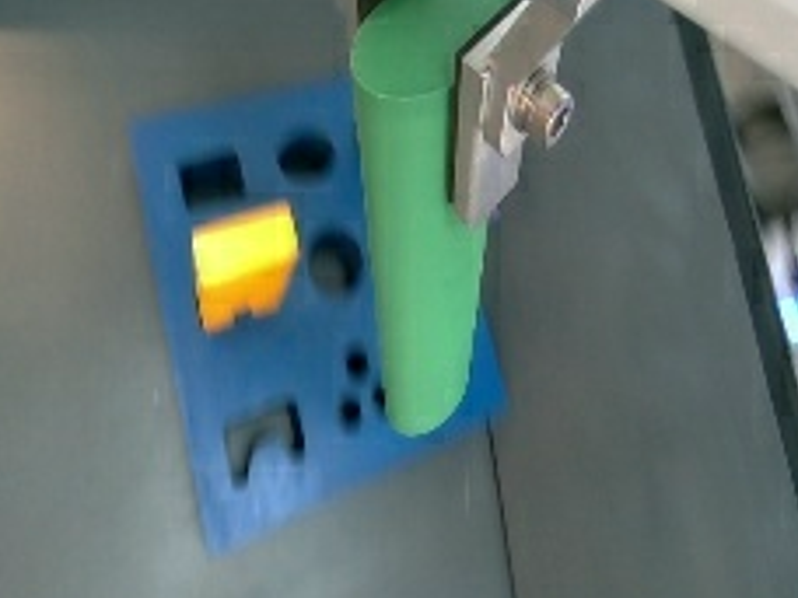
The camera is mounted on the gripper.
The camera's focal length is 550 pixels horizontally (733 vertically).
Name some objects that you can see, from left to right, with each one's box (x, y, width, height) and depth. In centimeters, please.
blue board with holes: [133, 80, 371, 473]; 41.3 cm
yellow block: [192, 203, 106, 129]; 28.9 cm

